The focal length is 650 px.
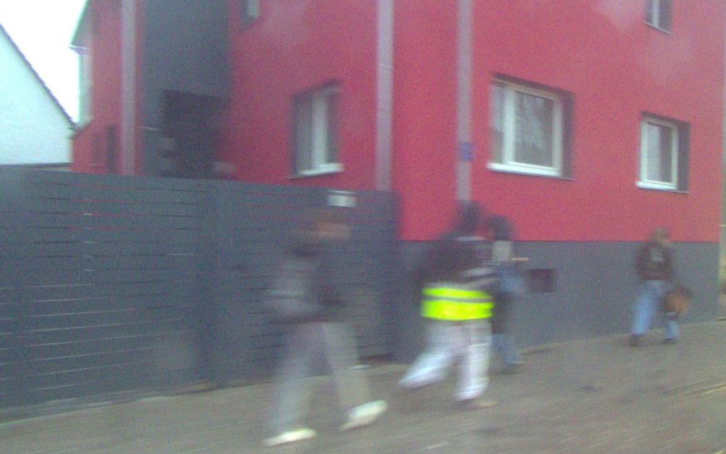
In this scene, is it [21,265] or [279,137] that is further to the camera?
[279,137]

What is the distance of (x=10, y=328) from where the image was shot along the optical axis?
16.6 feet

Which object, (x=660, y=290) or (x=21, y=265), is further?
(x=660, y=290)

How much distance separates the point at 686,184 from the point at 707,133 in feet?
3.41

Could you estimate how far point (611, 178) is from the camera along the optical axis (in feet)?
32.2

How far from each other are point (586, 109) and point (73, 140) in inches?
516

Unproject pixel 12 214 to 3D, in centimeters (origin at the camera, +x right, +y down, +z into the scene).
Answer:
(-264, -9, 506)

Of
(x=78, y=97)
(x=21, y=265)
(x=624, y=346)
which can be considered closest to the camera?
(x=21, y=265)

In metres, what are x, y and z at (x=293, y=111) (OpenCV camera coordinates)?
(-1.03, -1.66, 9.92)

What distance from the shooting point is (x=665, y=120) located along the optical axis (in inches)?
445

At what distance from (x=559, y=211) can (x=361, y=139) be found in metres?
3.00

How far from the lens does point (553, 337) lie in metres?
8.98

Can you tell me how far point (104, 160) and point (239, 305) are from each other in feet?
28.4

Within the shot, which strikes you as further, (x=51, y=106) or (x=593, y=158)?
(x=51, y=106)

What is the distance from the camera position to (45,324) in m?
5.19

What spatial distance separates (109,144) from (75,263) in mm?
8744

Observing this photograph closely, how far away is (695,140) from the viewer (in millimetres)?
11787

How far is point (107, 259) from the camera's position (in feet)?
18.0

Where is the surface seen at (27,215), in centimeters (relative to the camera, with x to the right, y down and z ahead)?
(-256, -8, 513)

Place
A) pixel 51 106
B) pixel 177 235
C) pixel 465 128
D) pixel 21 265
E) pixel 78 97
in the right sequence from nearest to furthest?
1. pixel 21 265
2. pixel 177 235
3. pixel 465 128
4. pixel 78 97
5. pixel 51 106

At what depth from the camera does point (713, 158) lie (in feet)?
39.0

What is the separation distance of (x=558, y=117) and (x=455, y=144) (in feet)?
8.23

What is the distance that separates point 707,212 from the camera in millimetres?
11764
